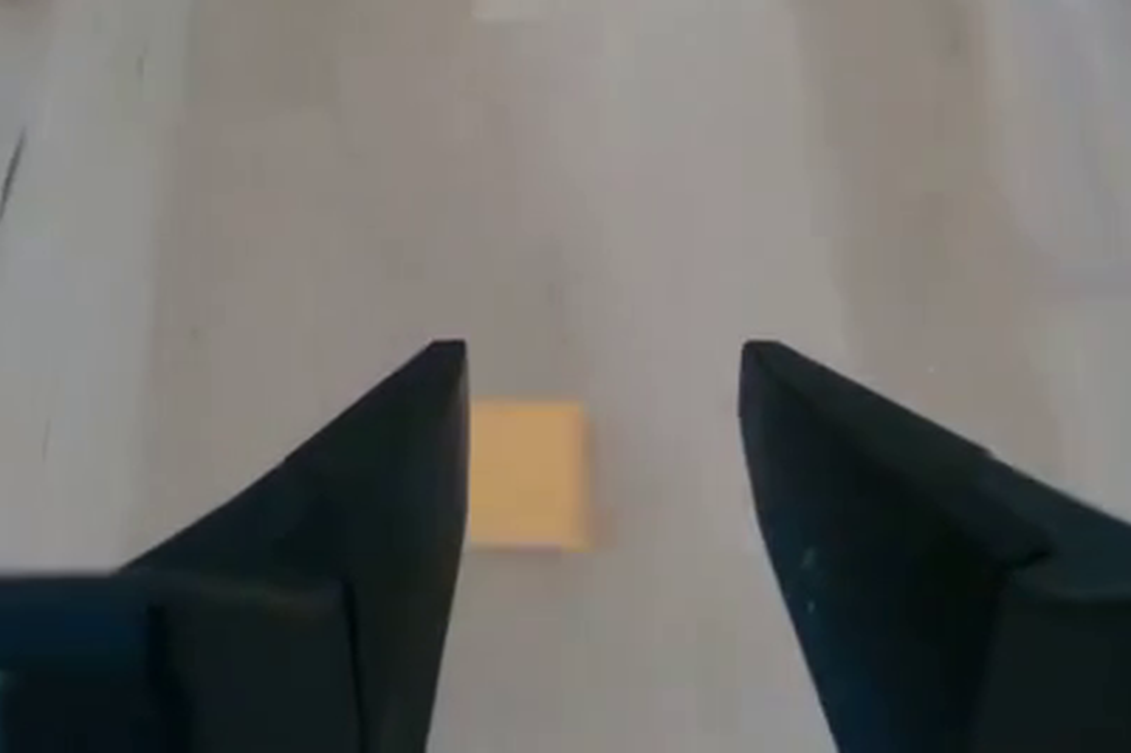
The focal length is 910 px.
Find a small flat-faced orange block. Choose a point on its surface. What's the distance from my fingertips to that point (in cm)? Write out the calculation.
Where the fingertips would meet: at (602, 400), depth ≈ 10.9 cm
Small flat-faced orange block: at (531, 472), depth ≈ 22.4 cm
Forward = object depth - fingertip depth = 22.4 - 10.9 = 11.5 cm
Right of the fingertips ≈ -0.6 cm
Down from the fingertips ≈ 3.7 cm
Total distance = sqrt(forward^2 + right^2 + down^2) = sqrt(11.5^2 + (-0.6)^2 + 3.7^2) = 12.1 cm
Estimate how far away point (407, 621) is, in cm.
8.0
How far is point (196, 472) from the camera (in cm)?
23.3
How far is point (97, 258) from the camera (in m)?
0.259
